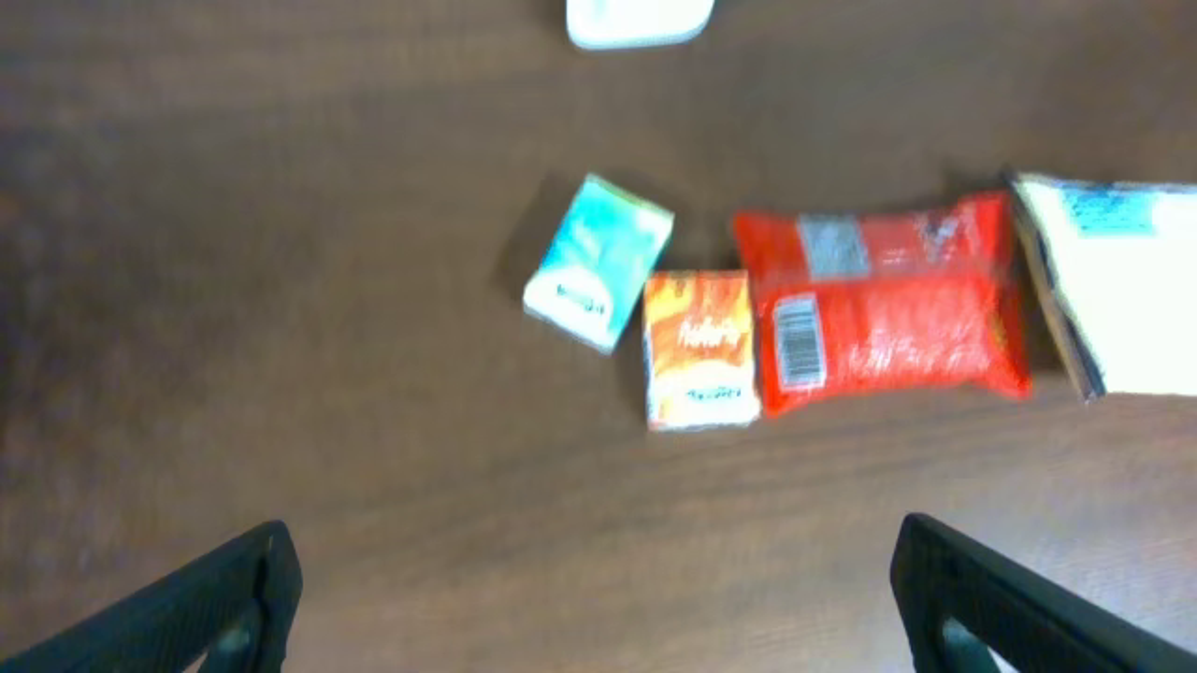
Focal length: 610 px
Was the camera aimed too far right to have the red bag at 883,288 centred? no
If the camera turned toward the barcode at 795,315 and badly overshot, from which edge of the view would the barcode at 795,315 leave, right or left? left
